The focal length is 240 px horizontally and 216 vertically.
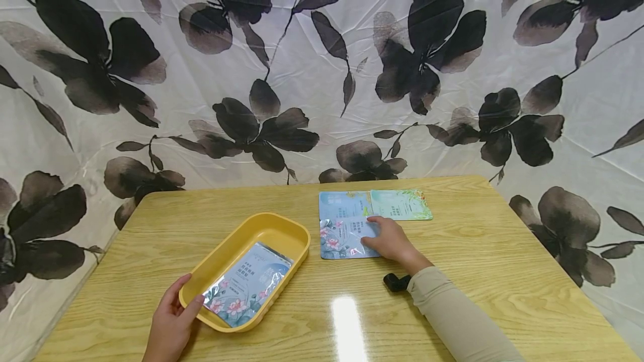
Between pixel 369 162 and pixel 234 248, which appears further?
pixel 369 162

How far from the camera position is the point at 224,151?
617 mm

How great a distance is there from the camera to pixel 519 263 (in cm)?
53.2

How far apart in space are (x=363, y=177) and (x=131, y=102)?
0.58m

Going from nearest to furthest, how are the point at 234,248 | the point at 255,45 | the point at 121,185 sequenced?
the point at 255,45 < the point at 234,248 < the point at 121,185

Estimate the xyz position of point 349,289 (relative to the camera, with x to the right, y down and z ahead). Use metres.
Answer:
(0.038, 0.245, 0.490)

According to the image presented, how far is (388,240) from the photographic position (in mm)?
486

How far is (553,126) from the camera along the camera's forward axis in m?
0.52

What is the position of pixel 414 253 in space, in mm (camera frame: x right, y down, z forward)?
(157, 154, 461)

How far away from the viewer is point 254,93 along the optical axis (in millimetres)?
513

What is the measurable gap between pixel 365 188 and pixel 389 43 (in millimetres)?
400

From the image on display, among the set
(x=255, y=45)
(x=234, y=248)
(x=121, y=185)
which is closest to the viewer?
(x=255, y=45)

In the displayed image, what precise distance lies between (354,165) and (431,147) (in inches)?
8.43

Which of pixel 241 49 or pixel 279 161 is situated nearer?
pixel 241 49

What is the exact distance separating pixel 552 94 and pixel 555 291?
44.5cm

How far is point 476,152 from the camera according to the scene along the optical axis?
2.256ft

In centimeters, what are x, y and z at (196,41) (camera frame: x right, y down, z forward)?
(-23.9, -27.4, 43.6)

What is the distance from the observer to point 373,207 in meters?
0.65

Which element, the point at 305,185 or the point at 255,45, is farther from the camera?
the point at 305,185

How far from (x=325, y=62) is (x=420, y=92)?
224mm

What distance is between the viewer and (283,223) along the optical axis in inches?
23.11

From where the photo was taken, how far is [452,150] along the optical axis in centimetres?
67.9

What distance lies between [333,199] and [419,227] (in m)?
0.23
